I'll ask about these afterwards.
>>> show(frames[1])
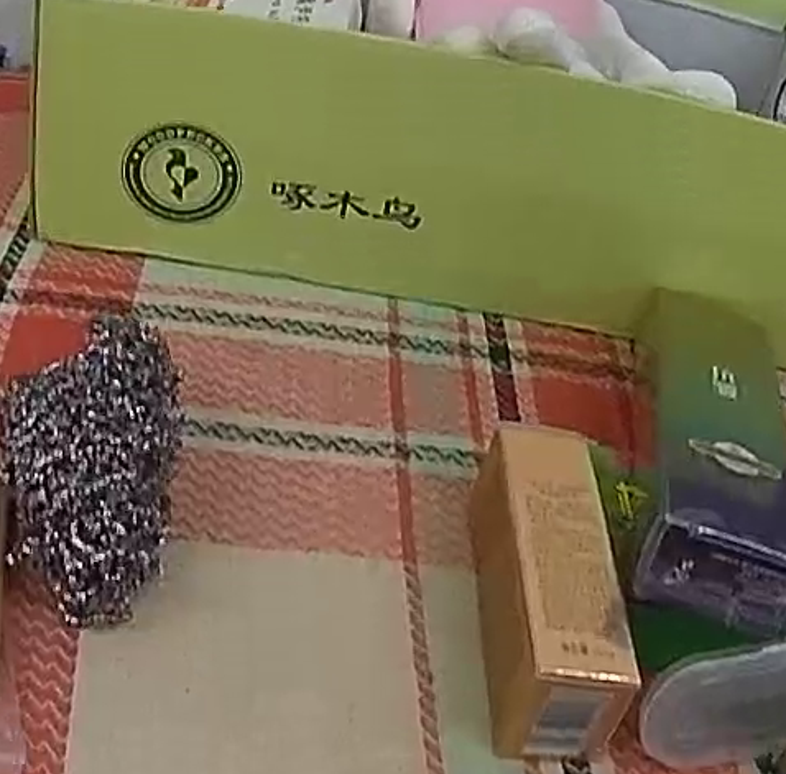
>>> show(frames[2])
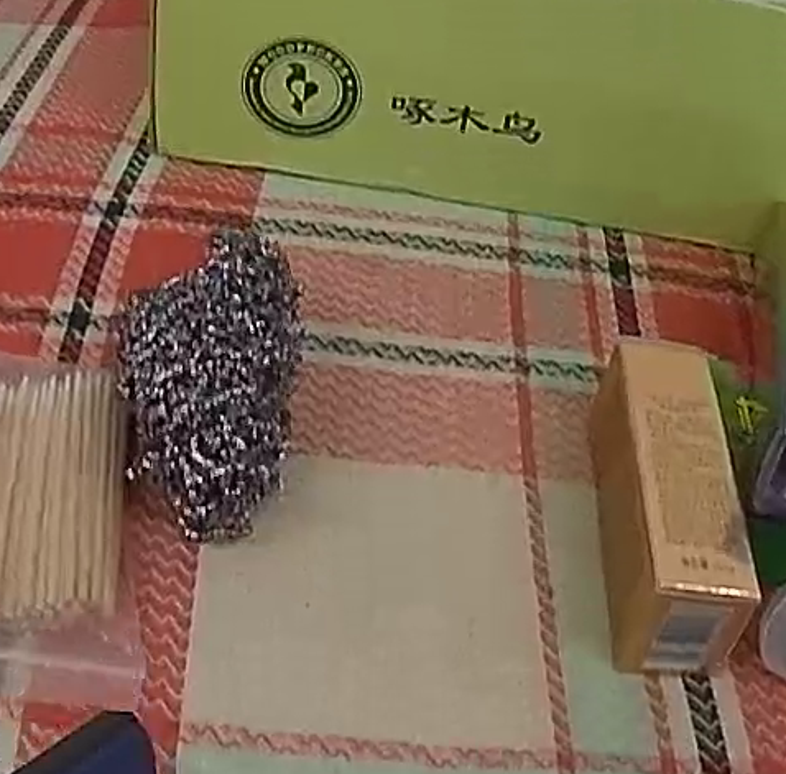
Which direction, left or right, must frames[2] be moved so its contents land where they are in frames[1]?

left

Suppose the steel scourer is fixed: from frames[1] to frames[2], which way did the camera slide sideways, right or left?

left

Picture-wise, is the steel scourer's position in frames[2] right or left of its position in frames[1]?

right

